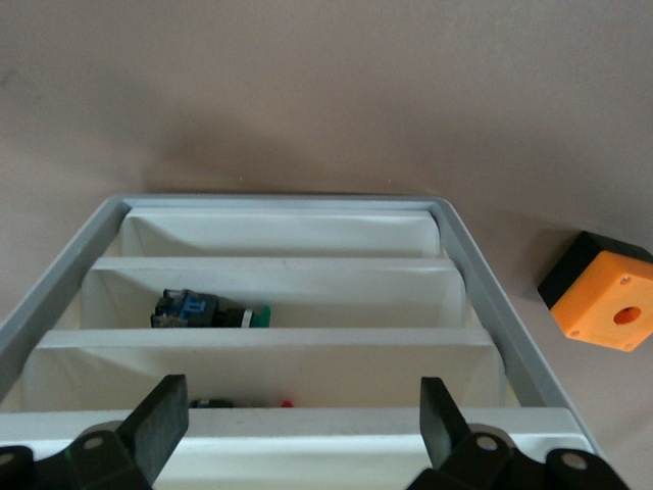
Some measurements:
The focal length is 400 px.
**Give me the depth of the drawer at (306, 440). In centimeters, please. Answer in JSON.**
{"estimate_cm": 15.6}

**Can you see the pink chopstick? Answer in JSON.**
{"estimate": false}

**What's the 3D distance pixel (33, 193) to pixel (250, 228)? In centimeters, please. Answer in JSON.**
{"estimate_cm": 19.4}

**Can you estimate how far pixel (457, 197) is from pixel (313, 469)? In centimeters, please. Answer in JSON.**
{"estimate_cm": 25.4}

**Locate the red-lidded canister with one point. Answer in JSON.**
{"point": null}

